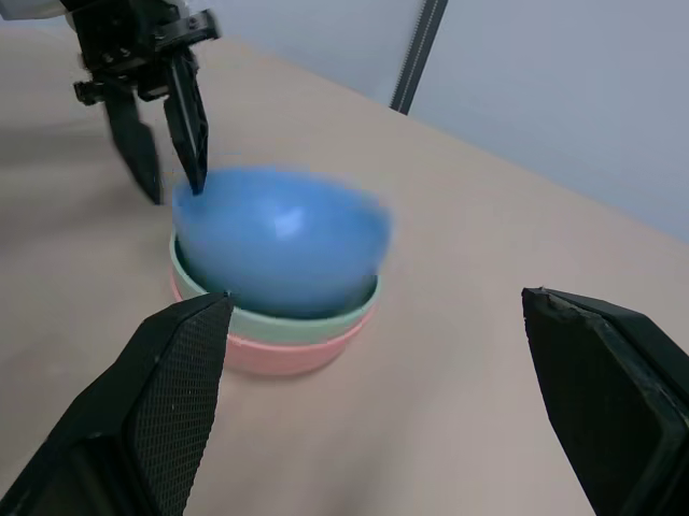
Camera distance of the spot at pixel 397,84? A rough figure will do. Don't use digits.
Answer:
ninety-three centimetres
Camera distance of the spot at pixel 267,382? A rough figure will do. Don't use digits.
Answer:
twenty-six centimetres
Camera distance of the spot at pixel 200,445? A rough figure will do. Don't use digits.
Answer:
eight centimetres
